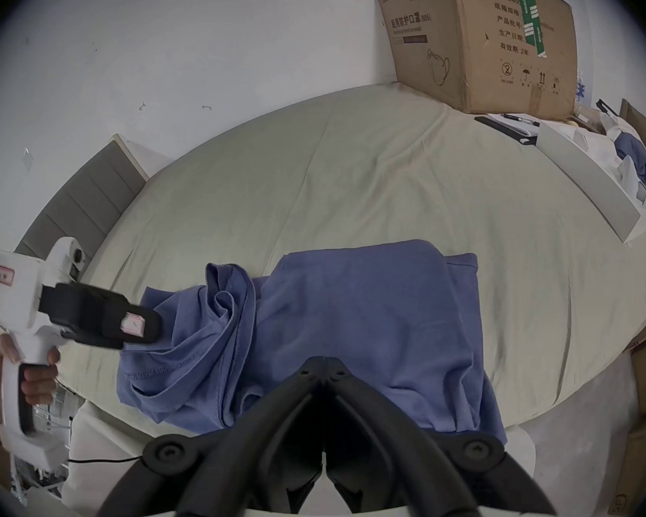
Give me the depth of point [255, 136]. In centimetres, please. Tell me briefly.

The camera sees point [255, 136] at a depth of 65.6 cm.

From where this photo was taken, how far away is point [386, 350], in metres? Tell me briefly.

From where the picture was taken, point [386, 350] is about 0.165 m away.

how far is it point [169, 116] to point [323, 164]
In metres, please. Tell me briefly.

The 3D distance between point [169, 116] and point [323, 164] comes to 1.094 m.

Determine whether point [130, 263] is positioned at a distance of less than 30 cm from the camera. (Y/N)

N

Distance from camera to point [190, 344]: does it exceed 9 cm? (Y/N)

Y

